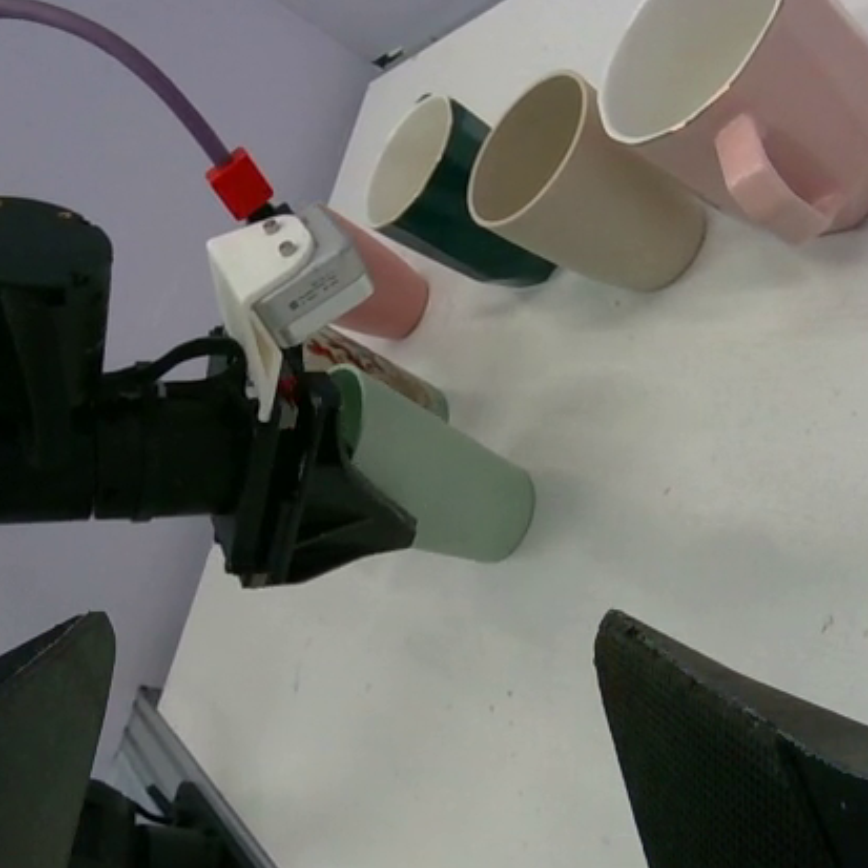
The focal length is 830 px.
Suppose the pink cup near column 757, row 97 gets bumped rightward in the photo. Does that move it toward the centre?
Answer: no
Quick one, camera's view: which side of the pink cup near column 757, row 97 is farther from the gripper, right or left?
Answer: right
